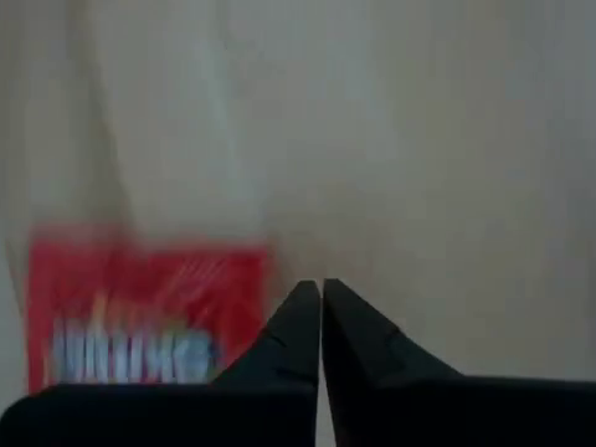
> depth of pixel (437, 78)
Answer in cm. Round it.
around 12 cm
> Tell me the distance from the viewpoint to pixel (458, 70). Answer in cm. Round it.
around 12 cm
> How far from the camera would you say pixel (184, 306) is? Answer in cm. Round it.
around 12 cm
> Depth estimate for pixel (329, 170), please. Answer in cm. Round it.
around 12 cm
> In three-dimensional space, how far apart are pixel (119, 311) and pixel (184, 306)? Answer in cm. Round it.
around 2 cm
